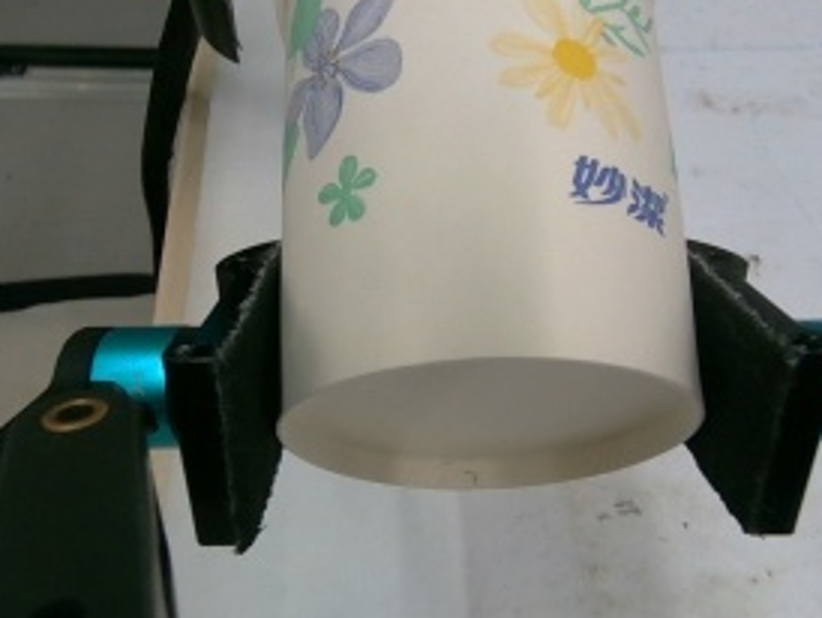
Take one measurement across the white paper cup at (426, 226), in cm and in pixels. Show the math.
Physical size ≈ 5.4 cm
Opposite edges: (283, 226), (679, 226)
Size in the image = 679 - 283 = 396 px
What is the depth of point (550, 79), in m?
0.080
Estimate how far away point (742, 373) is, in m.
0.085
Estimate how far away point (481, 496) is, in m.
0.233
